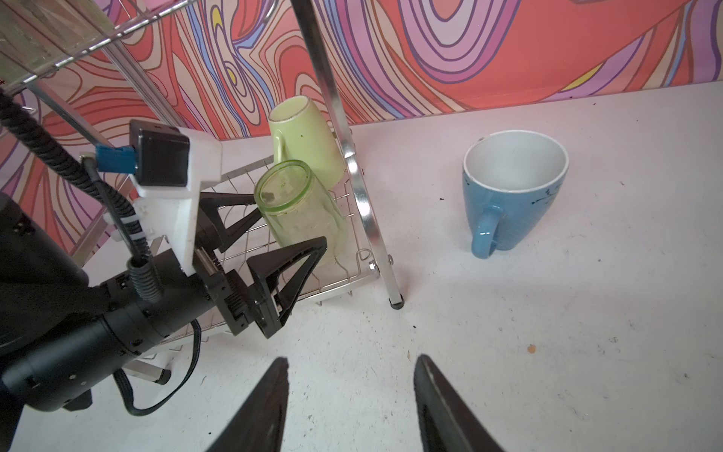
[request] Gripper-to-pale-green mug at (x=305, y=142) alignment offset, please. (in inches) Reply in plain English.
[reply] In the plane normal to the approach direction, the tool must move to align with the pale-green mug at (x=305, y=142) by 1.9 inches left and 1.3 inches up.
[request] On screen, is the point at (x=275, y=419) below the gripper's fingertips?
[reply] Yes.
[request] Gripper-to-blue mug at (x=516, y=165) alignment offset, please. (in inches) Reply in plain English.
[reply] In the plane normal to the approach direction, the tool must move to align with the blue mug at (x=516, y=165) by 7.3 inches right and 0.8 inches up.
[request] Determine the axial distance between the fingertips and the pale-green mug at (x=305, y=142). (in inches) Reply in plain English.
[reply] Looking down the gripper's axis, the fingertips are behind the pale-green mug at (x=305, y=142) by 10.2 inches.
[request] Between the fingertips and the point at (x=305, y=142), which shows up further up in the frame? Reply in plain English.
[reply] The point at (x=305, y=142) is further up in the frame.
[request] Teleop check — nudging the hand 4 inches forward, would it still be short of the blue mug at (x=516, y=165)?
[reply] Yes
